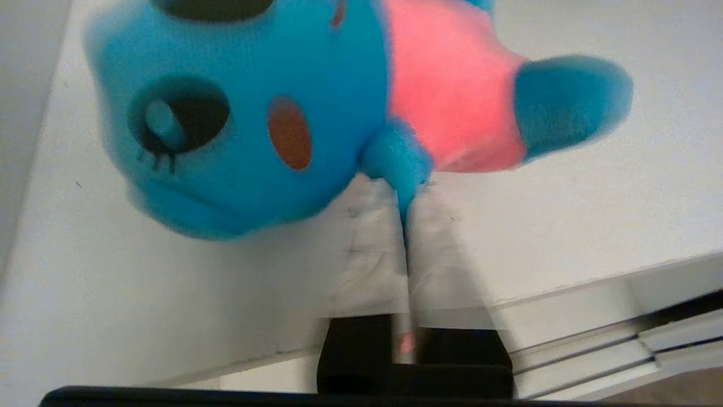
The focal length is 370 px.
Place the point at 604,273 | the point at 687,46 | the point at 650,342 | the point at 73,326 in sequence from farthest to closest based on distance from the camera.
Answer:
the point at 650,342
the point at 687,46
the point at 604,273
the point at 73,326

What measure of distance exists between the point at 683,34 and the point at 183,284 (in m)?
0.466

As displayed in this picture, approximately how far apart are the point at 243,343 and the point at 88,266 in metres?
0.079

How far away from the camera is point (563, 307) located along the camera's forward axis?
0.713 m

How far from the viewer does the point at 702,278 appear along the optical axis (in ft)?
2.034

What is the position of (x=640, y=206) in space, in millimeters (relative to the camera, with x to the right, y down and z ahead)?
(168, 0, 219)

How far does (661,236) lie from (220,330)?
241mm

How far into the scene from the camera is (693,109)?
282mm

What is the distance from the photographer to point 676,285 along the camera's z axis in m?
0.666

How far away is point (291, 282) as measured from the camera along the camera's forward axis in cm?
17.1

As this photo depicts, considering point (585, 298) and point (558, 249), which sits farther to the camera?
point (585, 298)

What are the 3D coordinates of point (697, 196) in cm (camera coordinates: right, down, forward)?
(21.2, -0.6, 22.9)

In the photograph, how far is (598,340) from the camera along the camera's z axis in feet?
2.283

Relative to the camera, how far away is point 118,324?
0.154m

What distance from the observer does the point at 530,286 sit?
180 millimetres

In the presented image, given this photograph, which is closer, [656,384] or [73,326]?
[73,326]

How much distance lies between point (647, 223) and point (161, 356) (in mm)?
262

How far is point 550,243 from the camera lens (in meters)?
0.196

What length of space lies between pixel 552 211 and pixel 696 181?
115 millimetres

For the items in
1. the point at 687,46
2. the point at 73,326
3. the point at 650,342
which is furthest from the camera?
the point at 650,342

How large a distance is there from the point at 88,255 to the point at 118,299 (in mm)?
27

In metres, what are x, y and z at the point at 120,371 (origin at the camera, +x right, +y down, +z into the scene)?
(-0.098, 0.067, 0.147)

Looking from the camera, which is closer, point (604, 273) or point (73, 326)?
point (73, 326)
